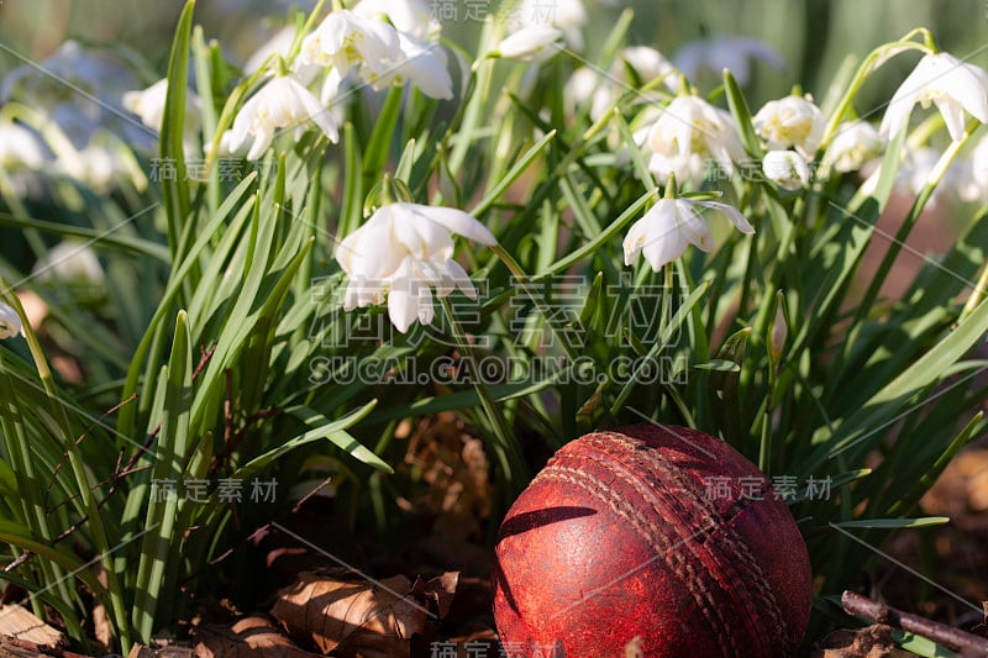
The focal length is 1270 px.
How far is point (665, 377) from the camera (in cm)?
34.0
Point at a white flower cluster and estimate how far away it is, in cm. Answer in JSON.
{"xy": [408, 259], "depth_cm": 28.0}
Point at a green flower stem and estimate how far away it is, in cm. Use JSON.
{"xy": [492, 411], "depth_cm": 32.1}
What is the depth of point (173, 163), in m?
0.36
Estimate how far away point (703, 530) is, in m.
0.29
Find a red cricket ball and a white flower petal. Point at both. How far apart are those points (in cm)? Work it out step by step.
Red cricket ball: pixel (650, 553), depth ≈ 28.7 cm
White flower petal: pixel (455, 222), depth ≈ 27.1 cm
Difference across the image ≈ 8.5 cm
Depth difference = 28.7 − 27.1 = 1.6 cm
Total distance = √(difference across the image² + depth difference²) = √(8.5² + 1.6²) = 8.6 cm
